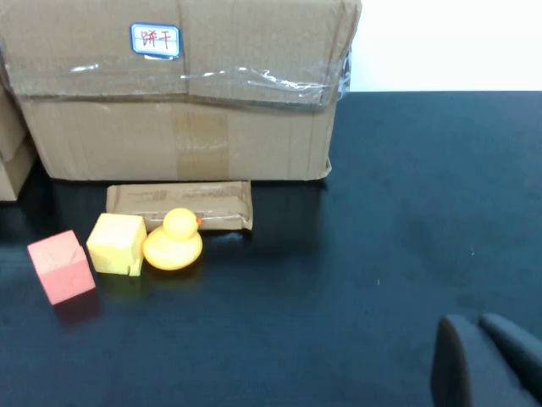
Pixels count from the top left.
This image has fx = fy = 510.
Please report the distance between the lens and point x=356, y=58. Report lengths in inches.
Approx. 26.4in.
Could you estimate how far the duck near x=174, y=242 is from the camera? Report lengths in inches.
Approx. 17.0in.
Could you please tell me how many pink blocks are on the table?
There is one pink block on the table.
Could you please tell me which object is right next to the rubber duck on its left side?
A yellow block is right next to the rubber duck on its left side.
Guess how far point x=321, y=338 is from the lens. Report lengths in inches.
Approx. 15.4in.
Please report the distance between the lens and point x=399, y=375. Report lengths in inches.
Approx. 14.6in.
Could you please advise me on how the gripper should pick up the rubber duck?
Please grip the duck gently around its body, as it may be soft and squeezable, and take care not to knock its neighbours.
